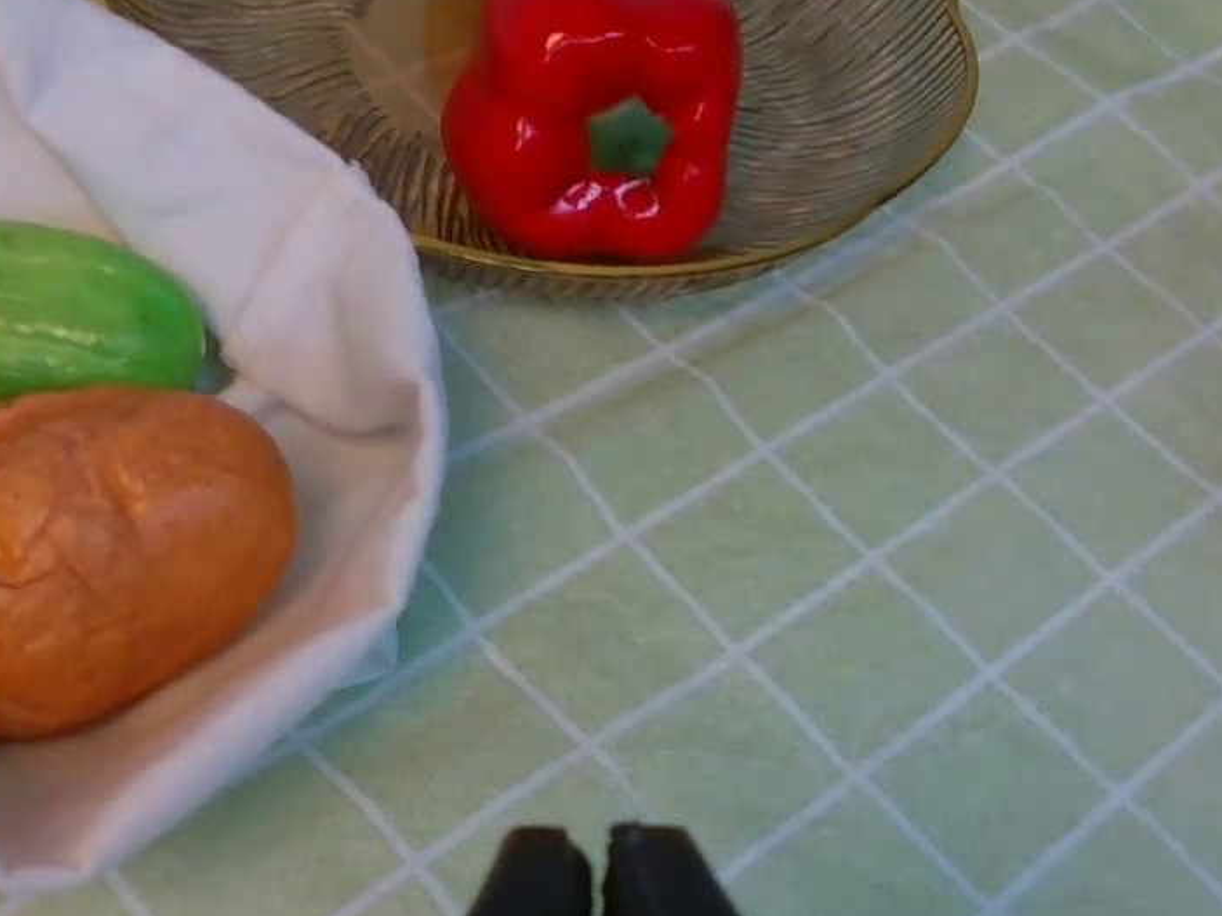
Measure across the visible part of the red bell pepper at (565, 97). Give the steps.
Physical size ≈ 6.9 cm
Edge pixels: (466, 69), (728, 143)
Size in the image = √((728 − 466)² + (143 − 69)²) = 272 px
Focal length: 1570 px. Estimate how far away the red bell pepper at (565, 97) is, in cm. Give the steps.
Distance = focal length × physical size ÷ size in the image = 1570 × 6.9 ÷ 272 = 39.8 cm
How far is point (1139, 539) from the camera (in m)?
0.41
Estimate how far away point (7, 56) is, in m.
0.33
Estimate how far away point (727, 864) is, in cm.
33.7
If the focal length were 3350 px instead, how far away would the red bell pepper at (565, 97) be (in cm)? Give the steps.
Distance = focal length × physical size ÷ size in the image = 3350 × 6.9 ÷ 272 = 85.0 cm
